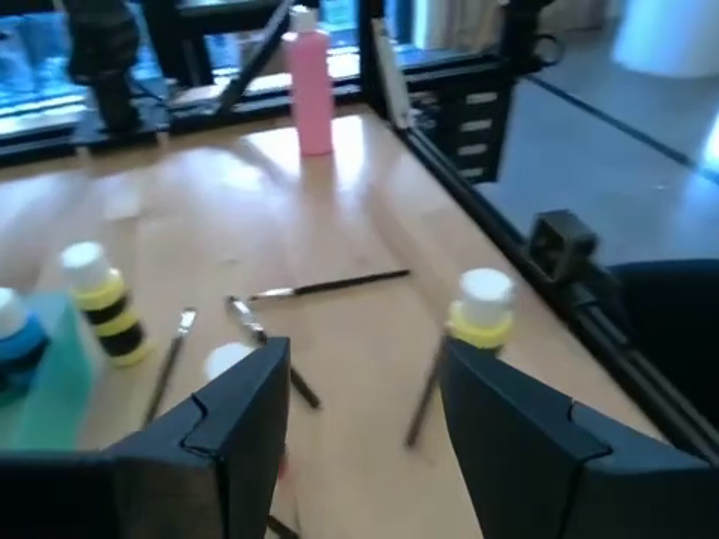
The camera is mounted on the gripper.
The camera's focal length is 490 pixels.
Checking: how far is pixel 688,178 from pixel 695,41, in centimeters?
127.4 centimeters
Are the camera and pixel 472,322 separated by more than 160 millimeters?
yes
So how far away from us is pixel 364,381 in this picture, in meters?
0.348 meters
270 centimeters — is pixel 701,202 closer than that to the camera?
yes
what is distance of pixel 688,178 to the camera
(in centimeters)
213.6 centimeters
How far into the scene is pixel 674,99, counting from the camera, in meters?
2.762 meters
